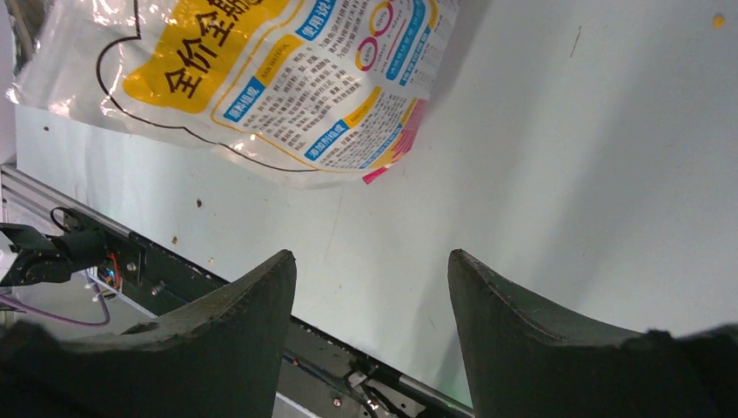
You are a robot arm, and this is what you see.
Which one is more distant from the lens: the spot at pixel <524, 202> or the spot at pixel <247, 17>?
the spot at pixel <524, 202>
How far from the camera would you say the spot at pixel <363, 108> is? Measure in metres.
0.227 m
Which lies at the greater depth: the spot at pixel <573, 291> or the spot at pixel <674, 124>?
the spot at pixel <573, 291>
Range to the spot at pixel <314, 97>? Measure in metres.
0.207 m
